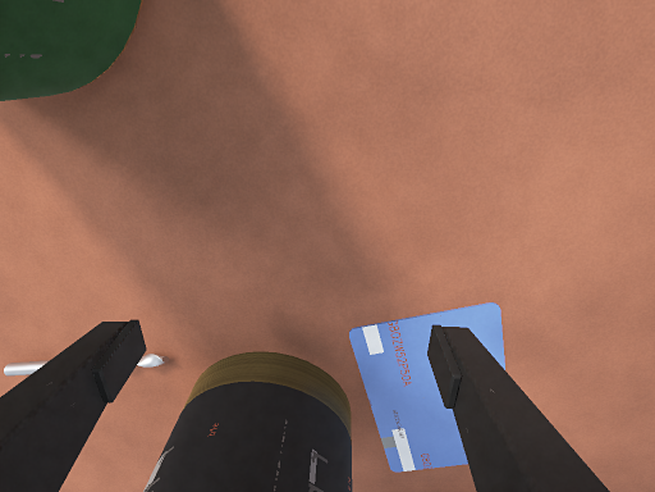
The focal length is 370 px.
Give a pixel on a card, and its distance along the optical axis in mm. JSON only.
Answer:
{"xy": [413, 387], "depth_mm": 145}

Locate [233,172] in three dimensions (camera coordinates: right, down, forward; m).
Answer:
(-0.028, -0.022, 0.110)

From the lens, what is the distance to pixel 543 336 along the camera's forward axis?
0.132 metres

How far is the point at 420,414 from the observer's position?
0.498 feet

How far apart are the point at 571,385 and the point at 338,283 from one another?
101 millimetres

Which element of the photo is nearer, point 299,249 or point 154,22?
point 154,22

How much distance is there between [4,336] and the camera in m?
0.145

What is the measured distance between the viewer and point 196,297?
0.132 metres

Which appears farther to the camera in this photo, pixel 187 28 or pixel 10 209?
pixel 10 209

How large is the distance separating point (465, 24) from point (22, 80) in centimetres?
9.9

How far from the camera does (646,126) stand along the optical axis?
0.325ft

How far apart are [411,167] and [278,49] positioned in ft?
0.158

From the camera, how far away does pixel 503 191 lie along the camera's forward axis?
109 mm

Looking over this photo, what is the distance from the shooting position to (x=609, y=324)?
0.128 meters

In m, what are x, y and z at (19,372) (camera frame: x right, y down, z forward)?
(-0.123, 0.051, 0.146)

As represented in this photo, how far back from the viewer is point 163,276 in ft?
0.422

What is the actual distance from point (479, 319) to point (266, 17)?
11.4 cm

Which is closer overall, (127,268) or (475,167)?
(475,167)
